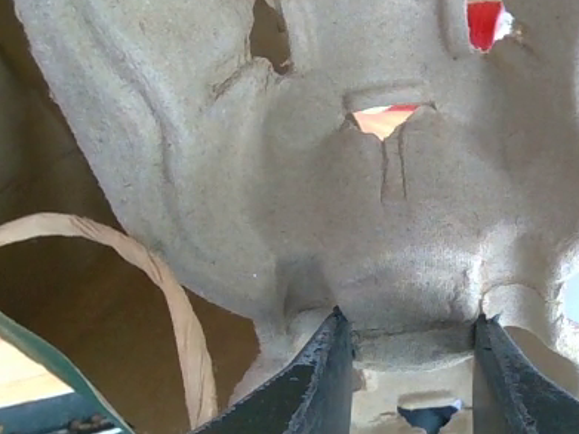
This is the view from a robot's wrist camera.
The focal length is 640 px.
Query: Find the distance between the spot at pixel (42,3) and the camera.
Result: 10.8 cm
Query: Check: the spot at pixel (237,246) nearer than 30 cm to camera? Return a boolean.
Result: true
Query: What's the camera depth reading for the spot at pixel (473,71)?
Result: 13.7 cm
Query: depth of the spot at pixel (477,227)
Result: 13.3 cm
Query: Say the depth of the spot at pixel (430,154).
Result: 13.9 cm
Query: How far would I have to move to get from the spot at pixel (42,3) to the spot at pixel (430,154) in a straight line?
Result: 7.6 cm
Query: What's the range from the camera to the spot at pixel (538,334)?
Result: 13.6 cm
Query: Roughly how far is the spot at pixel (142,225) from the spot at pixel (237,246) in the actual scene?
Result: 1.9 cm
